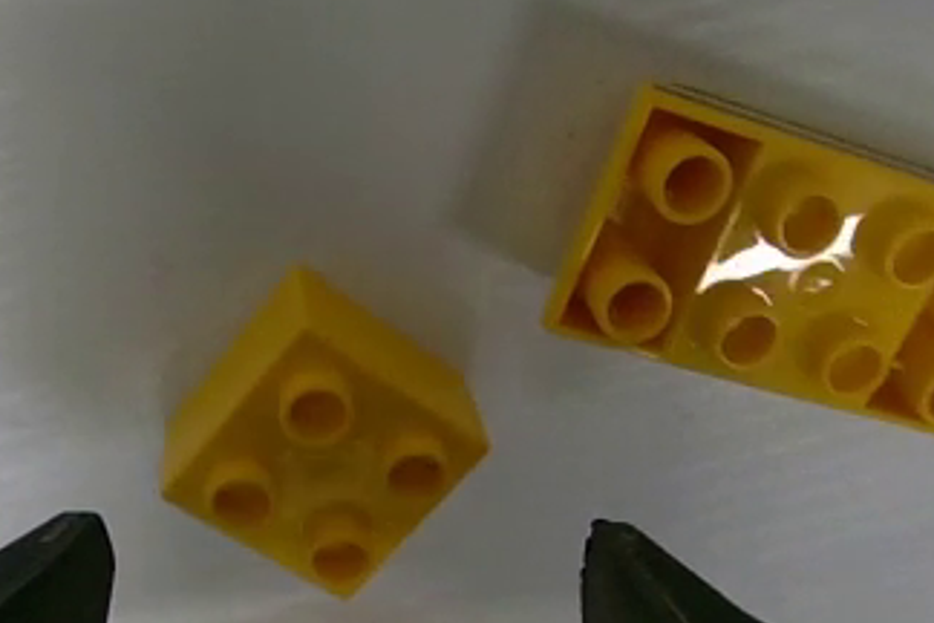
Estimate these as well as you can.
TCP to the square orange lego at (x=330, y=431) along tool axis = 0.8 centimetres.
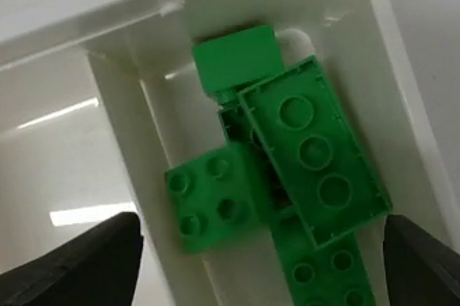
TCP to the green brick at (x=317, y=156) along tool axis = 4.8 centimetres.
